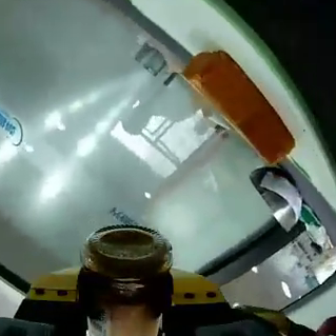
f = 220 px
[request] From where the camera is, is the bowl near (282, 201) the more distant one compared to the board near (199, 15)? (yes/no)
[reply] Yes.
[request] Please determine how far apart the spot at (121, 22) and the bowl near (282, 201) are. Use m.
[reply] 0.643 m.
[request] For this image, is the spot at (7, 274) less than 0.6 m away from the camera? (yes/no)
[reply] No.
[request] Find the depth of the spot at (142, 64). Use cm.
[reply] 59.1 cm.
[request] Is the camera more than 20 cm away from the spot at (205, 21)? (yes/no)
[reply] No.
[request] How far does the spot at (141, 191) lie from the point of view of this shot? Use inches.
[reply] 30.1 in.
